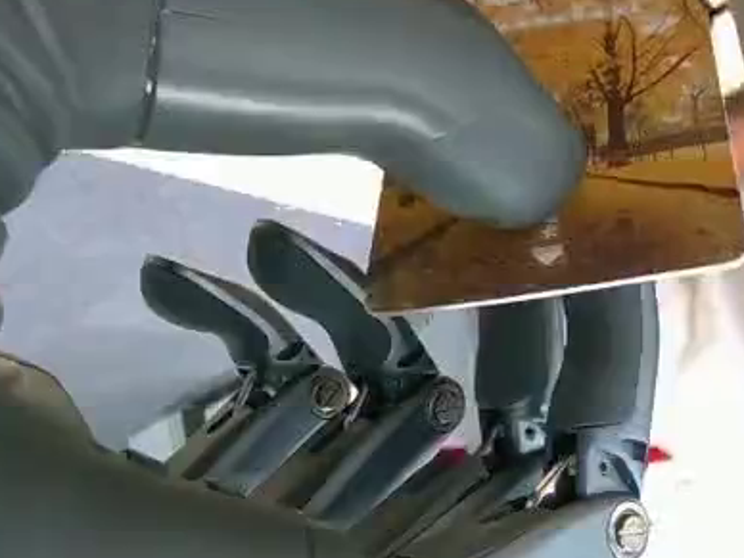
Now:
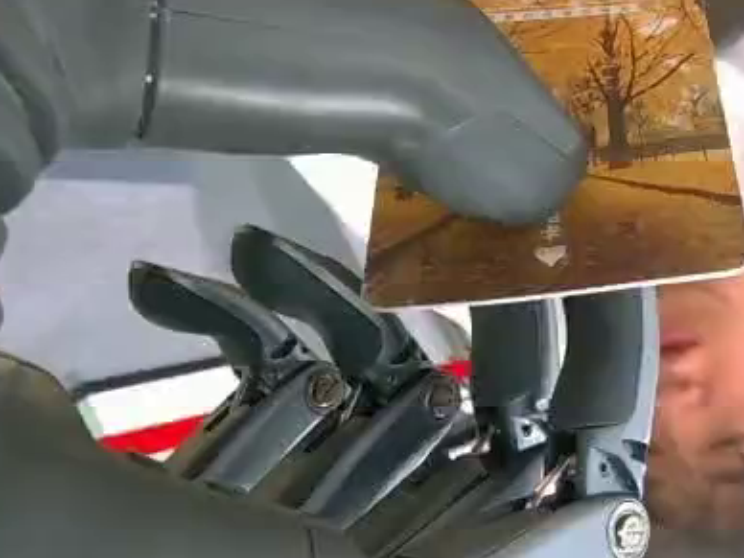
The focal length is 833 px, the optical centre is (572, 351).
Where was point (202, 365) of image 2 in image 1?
hidden
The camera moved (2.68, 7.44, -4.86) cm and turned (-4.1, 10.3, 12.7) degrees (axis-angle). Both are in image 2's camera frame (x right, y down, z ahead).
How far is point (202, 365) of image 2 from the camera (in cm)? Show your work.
Same point in image 1: hidden, so can't triangulate
Depth: about 384.2 cm
